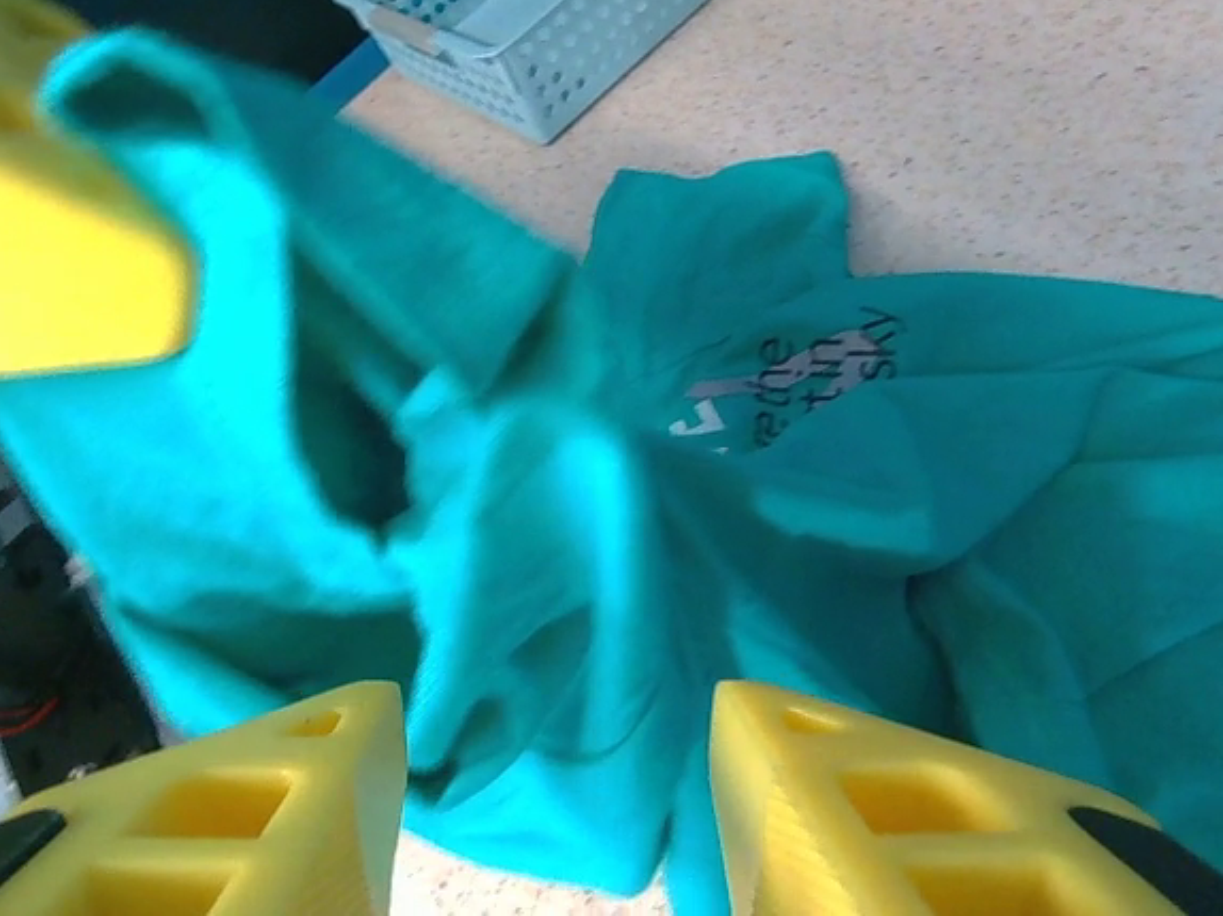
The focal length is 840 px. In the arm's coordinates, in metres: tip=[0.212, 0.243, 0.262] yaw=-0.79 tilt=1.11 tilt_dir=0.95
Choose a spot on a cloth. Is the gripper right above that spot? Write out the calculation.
Cloth: at (557, 495)
Spot straight below the gripper: (800, 911)
Offset right in the image ≈ 0.001 m
Offset up in the image ≈ 0.027 m
Image right, in the arm's axes = (cos(yaw), sin(yaw)) = (cos(-0.79), sin(-0.79)) = (0.704, -0.710)
Image up, in the arm's axes = (-sin(yaw), cos(yaw)) = (0.710, 0.704)
Move = offset right · image right + offset up · image up = 0.001 · (0.704, -0.710) + 0.027 · (0.710, 0.704) = (0.020, 0.018) m
Target = tip + move = (0.212, 0.243) + (0.020, 0.018) = (0.232, 0.261) m
Distance to move = √(0.020² + 0.018²) = 0.027 m
Lined up (within 0.02 m)? 0.027 ≥ 0.02, so no
